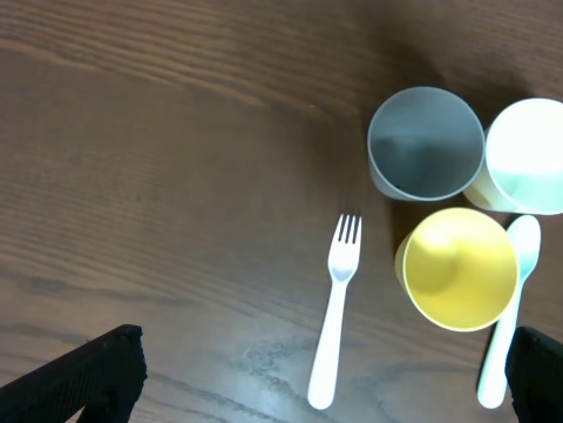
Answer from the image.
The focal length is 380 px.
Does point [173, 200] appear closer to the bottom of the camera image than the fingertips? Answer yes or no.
No
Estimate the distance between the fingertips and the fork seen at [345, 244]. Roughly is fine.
23 cm
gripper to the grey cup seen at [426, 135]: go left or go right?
Right
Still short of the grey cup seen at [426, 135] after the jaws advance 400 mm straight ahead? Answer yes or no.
No
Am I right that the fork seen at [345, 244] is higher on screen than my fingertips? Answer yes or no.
Yes
